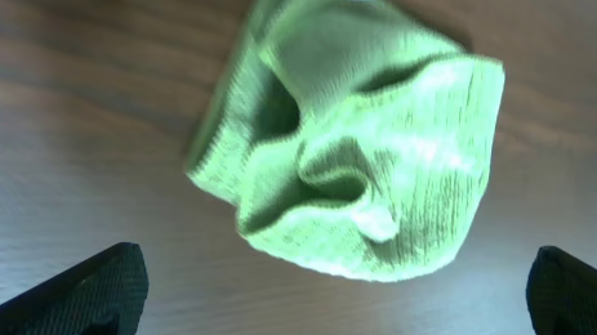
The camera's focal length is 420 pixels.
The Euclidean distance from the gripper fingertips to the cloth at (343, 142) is 10.8cm.
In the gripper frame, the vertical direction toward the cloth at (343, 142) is down.
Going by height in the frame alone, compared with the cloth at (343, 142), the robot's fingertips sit lower.
